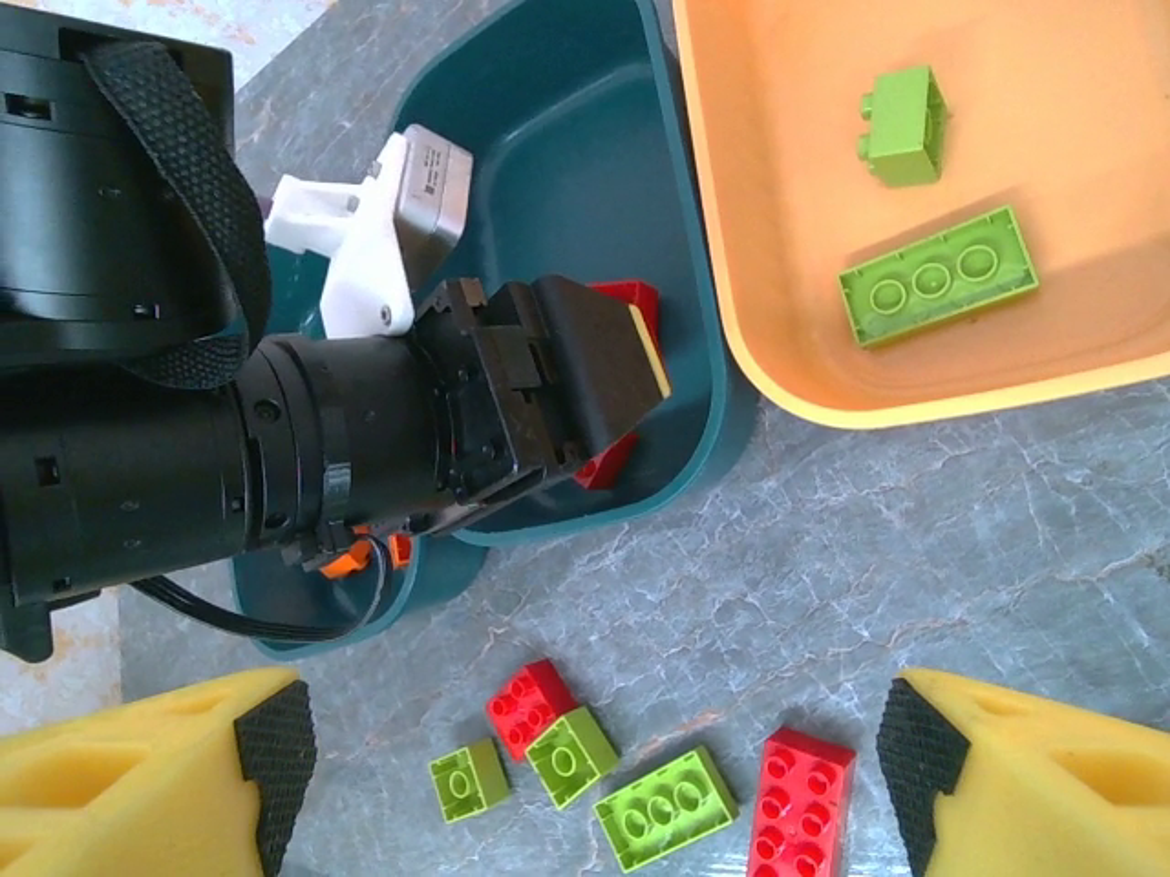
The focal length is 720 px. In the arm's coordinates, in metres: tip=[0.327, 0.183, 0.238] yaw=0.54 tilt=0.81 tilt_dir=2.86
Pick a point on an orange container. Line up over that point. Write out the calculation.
Orange container: pixel (787, 349)
Going straight down, the gripper lands at: (931, 576)
Offset right in the picture ≈ -0.040 m
Offset up in the picture ≈ 0.087 m
Picture right, in the arm's axes = (cos(yaw), sin(yaw)) = (cos(0.54), sin(0.54)) = (0.858, 0.514)
Picture up, in the arm's axes = (-sin(yaw), cos(yaw)) = (-0.514, 0.858)
Move = offset right × picture right + offset up × picture up = -0.040 × (0.858, 0.514) + 0.087 × (-0.514, 0.858) = (-0.079, 0.054) m
New position = tip + move = (0.327, 0.183) + (-0.079, 0.054) = (0.248, 0.237) m
Length of the move = √((-0.079)² + 0.054²) = 0.096 m
Lined up before moving (within 0.02 m)? 0.096 ≥ 0.02, so no
